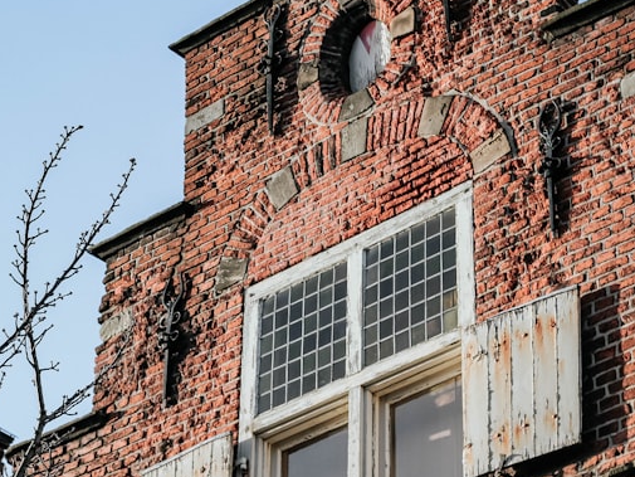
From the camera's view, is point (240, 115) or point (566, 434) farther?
point (240, 115)

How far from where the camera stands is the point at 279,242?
13.5 meters

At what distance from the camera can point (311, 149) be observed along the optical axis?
13.7 meters

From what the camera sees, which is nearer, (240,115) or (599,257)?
(599,257)

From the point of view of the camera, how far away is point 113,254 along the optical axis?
1452 cm

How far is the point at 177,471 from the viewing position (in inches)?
508

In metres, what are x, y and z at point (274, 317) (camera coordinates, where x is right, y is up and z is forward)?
(-0.26, -0.48, 13.20)

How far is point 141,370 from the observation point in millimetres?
13705

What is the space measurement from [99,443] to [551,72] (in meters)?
3.63

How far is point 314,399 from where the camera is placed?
1266 cm

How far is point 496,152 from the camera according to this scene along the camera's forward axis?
41.5ft

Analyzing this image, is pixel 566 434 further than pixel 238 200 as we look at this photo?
No

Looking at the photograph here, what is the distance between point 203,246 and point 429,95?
1.80 m

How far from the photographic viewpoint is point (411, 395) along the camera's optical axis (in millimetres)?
12405

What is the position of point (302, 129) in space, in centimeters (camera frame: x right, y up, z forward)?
(-10, 69, 1391)

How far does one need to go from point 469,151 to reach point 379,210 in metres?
0.66

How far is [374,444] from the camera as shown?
12.3 m

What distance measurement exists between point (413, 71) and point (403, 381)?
216 cm

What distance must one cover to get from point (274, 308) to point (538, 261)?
1.91 metres

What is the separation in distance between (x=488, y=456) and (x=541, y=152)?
193 cm

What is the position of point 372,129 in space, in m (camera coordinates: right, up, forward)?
(0.34, 0.67, 13.43)
